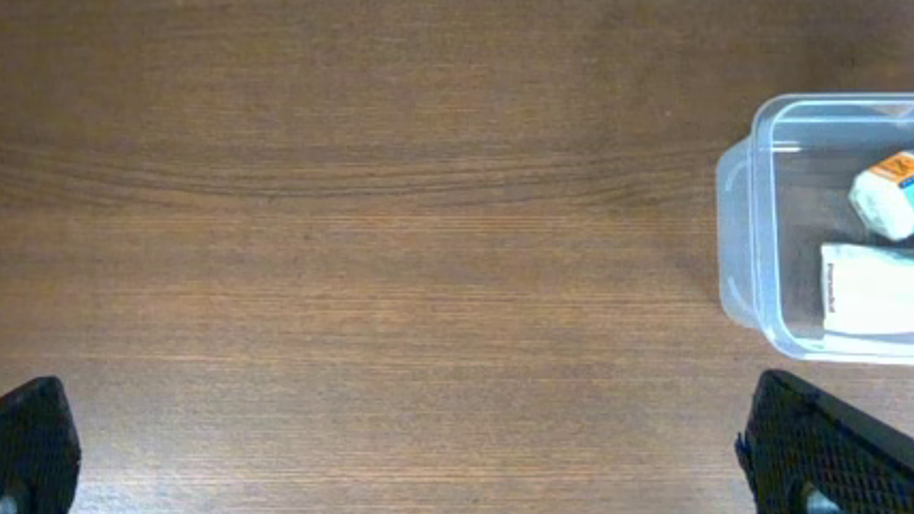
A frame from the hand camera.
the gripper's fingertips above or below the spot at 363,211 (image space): Below.
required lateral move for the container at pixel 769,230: Right.
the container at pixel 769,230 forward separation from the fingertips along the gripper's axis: 23 centimetres.
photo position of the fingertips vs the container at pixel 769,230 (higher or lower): Lower.
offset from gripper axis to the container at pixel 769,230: Right 18 centimetres; down 11 centimetres.
